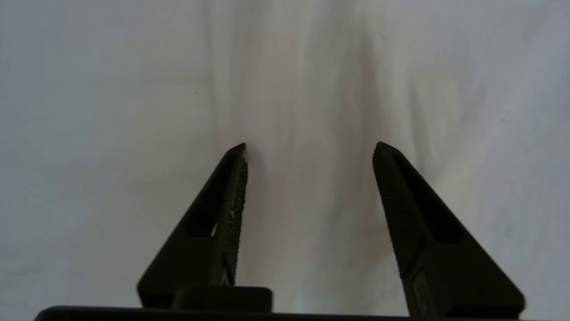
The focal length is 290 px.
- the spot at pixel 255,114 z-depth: 5.6 inches
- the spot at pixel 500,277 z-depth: 3.0 inches
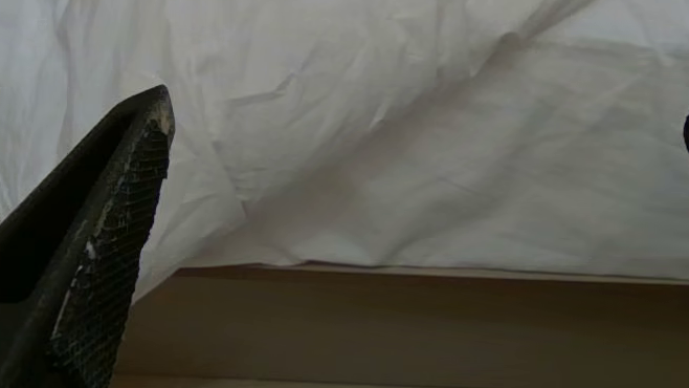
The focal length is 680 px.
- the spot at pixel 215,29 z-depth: 15.6 inches
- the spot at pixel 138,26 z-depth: 15.6 inches
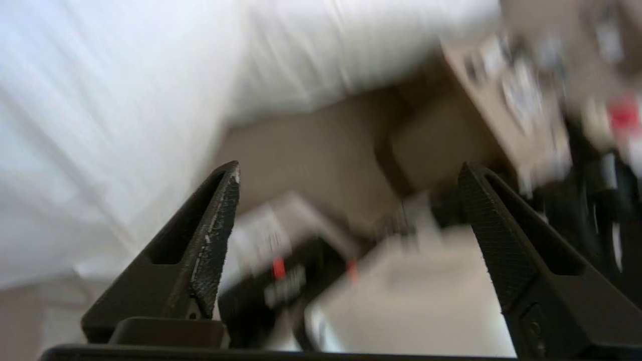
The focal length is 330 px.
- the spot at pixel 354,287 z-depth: 16.6 inches
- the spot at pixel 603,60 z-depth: 35.6 inches
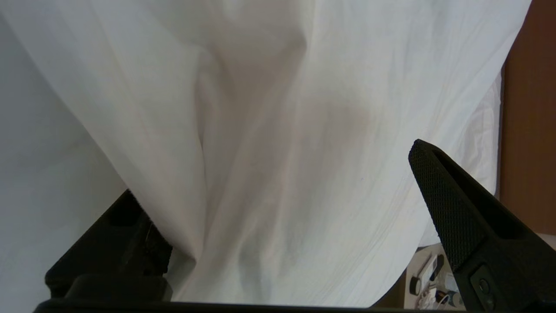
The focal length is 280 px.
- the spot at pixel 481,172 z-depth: 32.2 inches
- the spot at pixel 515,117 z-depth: 38.9 inches
